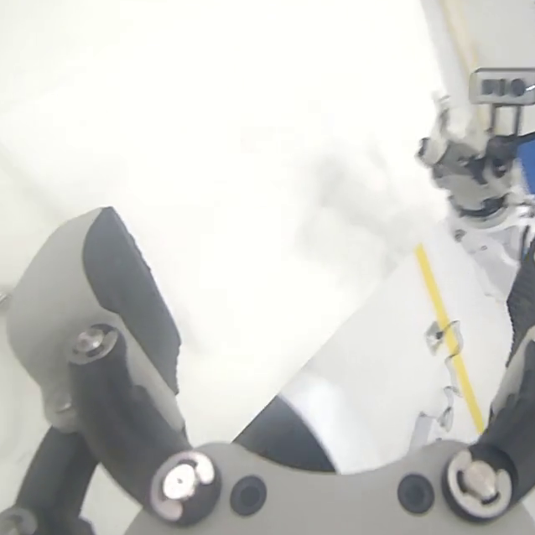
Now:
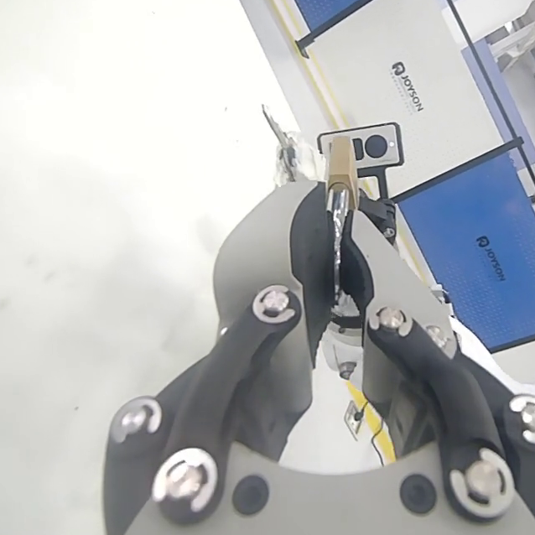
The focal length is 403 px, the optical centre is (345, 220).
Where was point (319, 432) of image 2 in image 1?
[400, 338]
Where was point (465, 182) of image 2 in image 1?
out of view
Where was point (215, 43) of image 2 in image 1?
out of view
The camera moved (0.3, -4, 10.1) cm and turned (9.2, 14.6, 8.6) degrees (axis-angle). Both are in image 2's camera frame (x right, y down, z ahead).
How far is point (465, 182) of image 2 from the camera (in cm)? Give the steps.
Match in image 1: out of view, so can't triangulate
Estimated depth ~ 283.9 cm
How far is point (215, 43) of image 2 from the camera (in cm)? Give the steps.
Match in image 1: out of view, so can't triangulate
Estimated depth ~ 55.5 cm
